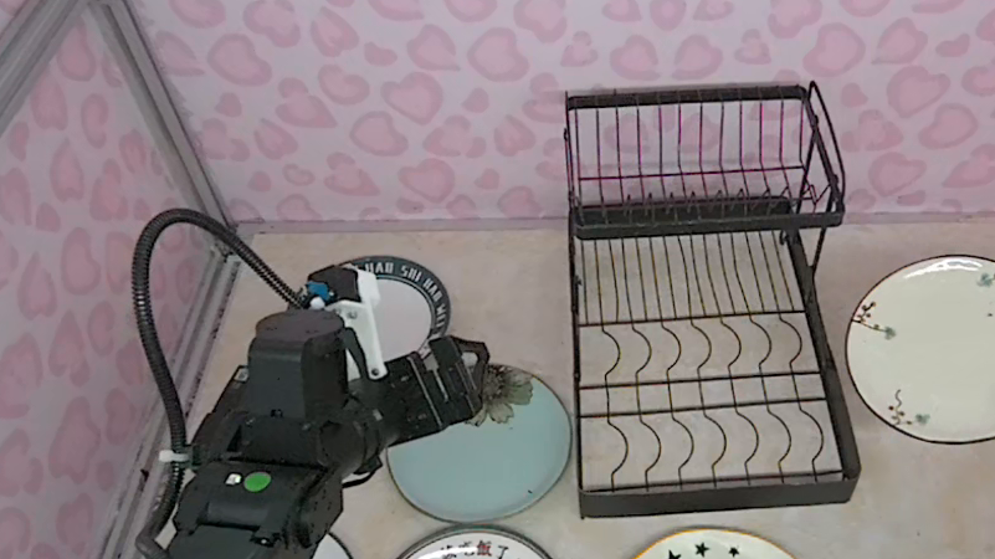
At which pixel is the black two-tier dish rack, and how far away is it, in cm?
(709, 369), 106.3 cm
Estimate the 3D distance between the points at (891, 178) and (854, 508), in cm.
46.9
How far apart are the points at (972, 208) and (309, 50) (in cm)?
86.9
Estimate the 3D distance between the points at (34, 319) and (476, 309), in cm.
46.3
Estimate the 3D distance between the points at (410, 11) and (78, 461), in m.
0.60
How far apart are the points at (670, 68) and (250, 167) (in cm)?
55.4
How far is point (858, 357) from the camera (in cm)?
92.2
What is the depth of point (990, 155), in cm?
119.3
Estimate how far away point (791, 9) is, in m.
1.03
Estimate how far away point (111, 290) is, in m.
1.03
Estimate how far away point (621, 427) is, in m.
1.01
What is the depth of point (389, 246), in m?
1.22
